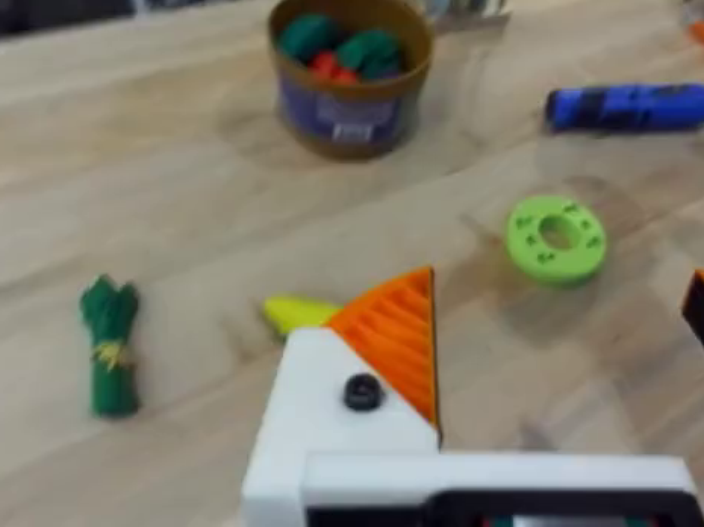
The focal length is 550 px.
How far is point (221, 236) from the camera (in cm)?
45.1
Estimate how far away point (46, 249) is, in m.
0.421
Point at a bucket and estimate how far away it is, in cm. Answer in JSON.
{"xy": [347, 118], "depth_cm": 46.2}
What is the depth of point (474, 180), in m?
0.529
